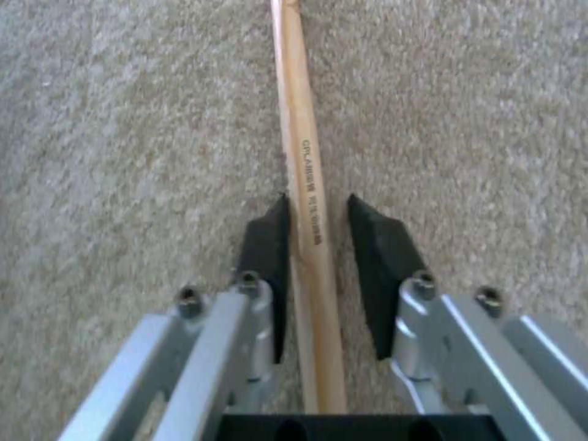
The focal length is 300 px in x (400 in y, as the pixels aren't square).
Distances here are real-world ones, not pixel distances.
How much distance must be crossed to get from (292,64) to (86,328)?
13.4cm

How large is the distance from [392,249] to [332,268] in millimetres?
29

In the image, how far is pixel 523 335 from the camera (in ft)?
0.23

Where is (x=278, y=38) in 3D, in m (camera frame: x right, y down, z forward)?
(-0.008, -0.068, 0.147)

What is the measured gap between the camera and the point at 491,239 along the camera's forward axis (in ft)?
0.41

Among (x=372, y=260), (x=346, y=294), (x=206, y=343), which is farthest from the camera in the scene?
(x=346, y=294)

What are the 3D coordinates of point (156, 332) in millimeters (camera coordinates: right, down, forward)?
(-33, 20, 70)

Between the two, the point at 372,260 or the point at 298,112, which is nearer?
the point at 372,260

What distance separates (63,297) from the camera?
5.61 inches

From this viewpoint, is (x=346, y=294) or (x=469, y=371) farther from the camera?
(x=346, y=294)

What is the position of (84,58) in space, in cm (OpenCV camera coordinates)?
(-12.5, -7.1, 17.4)

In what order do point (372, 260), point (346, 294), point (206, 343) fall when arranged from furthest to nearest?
point (346, 294) > point (372, 260) > point (206, 343)

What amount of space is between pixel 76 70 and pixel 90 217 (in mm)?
72

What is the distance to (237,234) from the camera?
0.14m

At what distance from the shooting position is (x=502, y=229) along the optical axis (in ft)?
0.41

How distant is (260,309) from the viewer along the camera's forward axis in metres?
0.08

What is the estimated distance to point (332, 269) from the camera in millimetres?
117

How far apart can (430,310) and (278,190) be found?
0.08 metres

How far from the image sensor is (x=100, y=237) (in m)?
0.15

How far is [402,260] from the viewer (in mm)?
91

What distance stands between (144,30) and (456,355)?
195mm

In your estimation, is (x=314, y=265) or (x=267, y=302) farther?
(x=314, y=265)
